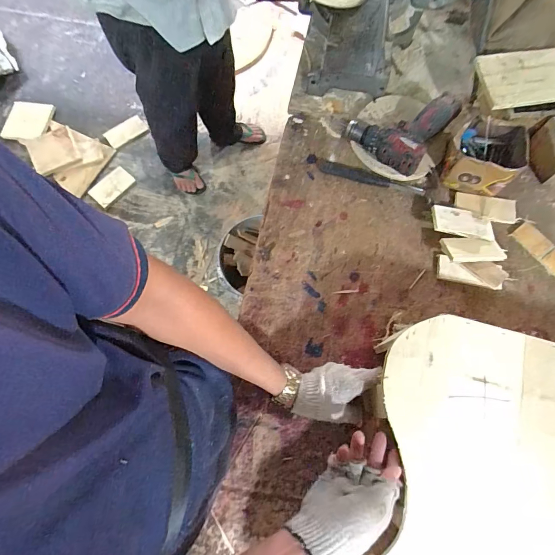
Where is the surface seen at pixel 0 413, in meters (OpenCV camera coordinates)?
(-0.152, 0.075, 0.198)

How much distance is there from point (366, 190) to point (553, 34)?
460 millimetres

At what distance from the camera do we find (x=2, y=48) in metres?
1.63

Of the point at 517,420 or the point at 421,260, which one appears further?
the point at 421,260

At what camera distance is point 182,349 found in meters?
0.42

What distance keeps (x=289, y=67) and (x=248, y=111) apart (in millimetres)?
299

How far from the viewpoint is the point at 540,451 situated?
42.9cm

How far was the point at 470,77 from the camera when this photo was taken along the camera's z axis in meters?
0.71

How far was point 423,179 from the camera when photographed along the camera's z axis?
2.173ft

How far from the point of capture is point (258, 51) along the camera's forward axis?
1.67m

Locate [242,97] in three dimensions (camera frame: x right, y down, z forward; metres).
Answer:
(-0.149, -0.783, 1.569)

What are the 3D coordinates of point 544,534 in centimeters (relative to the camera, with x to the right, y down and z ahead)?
(31.9, 30.7, 40.4)

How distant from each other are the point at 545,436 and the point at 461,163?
43.2cm

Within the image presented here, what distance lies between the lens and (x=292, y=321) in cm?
60.5

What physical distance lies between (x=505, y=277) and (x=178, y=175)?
1.27 meters

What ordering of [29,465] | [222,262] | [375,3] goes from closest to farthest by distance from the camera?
[29,465]
[375,3]
[222,262]

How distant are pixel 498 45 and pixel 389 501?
30.63 inches

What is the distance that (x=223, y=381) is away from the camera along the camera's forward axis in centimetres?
48.8

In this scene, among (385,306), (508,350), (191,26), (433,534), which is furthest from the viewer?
(191,26)

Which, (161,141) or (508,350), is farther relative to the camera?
(161,141)

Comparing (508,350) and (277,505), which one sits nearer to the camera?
(508,350)

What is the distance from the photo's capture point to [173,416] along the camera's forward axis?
358mm

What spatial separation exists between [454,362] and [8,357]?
46.7 centimetres
